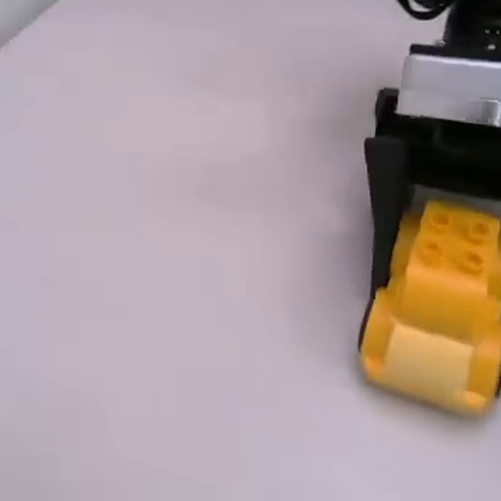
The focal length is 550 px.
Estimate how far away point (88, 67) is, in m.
0.47
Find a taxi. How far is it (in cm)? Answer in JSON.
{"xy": [441, 312], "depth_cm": 23.0}
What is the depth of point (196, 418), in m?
0.25
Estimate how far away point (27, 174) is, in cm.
37.8
